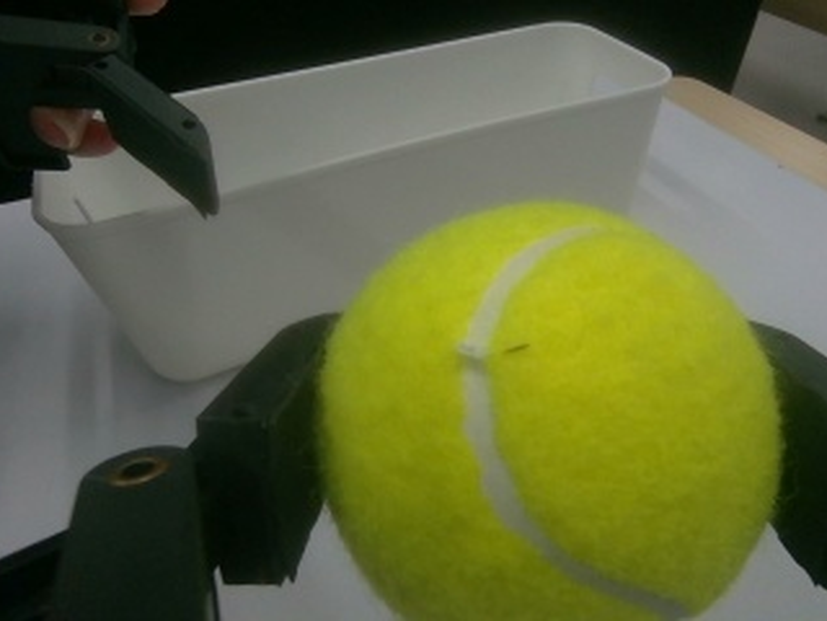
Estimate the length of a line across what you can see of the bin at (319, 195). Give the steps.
Physical size: about 27.5 cm
Edge pixels: (87, 278), (646, 55)
Size in the image = sqrt((646 - 87)^2 + (278 - 55)^2) = 602 px
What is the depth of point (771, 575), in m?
0.197
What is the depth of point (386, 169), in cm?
22.5
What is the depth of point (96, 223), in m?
0.186
